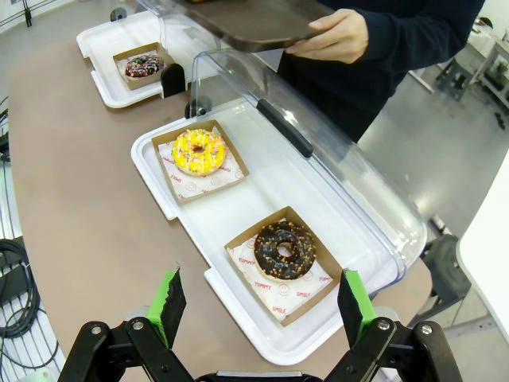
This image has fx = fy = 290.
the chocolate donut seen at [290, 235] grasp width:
9.1 cm
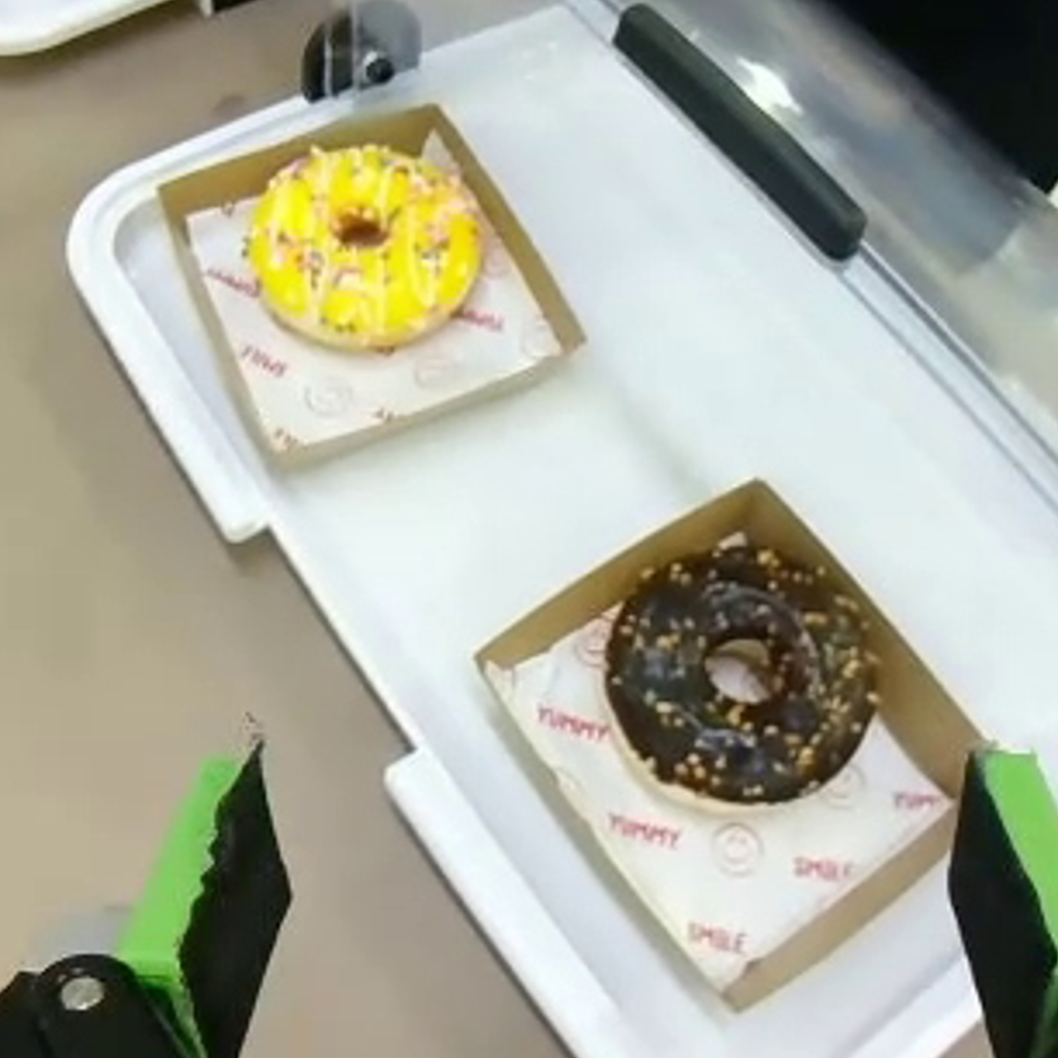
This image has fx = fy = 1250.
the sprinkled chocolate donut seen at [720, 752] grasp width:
9.3 cm
